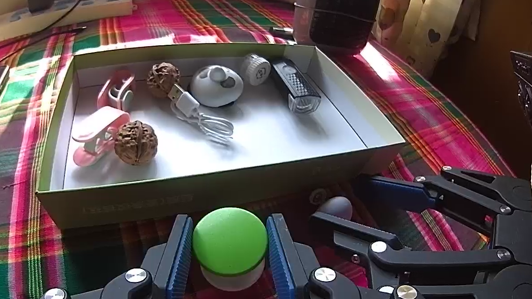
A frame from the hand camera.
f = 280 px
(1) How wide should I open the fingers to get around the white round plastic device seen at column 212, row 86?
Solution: Approximately 0.043 meters
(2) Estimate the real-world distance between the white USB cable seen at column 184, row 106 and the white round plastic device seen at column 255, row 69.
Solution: Approximately 0.076 meters
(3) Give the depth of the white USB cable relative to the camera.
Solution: Approximately 0.203 meters
